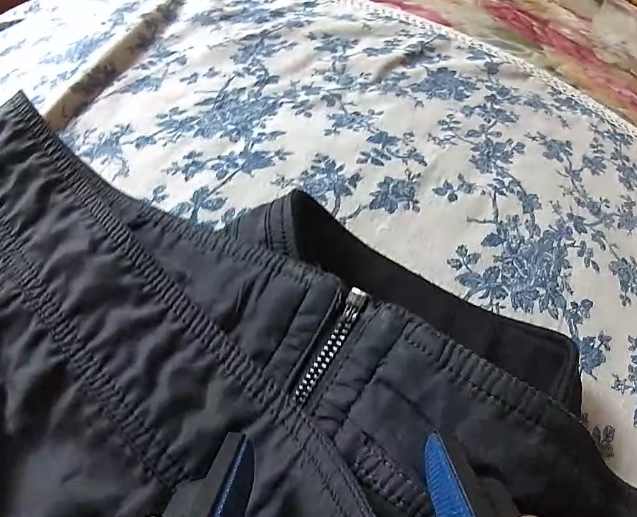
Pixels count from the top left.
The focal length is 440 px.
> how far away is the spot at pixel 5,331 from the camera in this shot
approximately 13.9 centimetres
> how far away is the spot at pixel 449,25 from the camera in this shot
approximately 49.7 centimetres
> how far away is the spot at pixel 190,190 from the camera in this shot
approximately 25.3 centimetres
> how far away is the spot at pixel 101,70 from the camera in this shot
approximately 32.3 centimetres
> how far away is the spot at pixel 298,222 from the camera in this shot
approximately 19.5 centimetres
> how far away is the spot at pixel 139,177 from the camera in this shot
approximately 25.7 centimetres
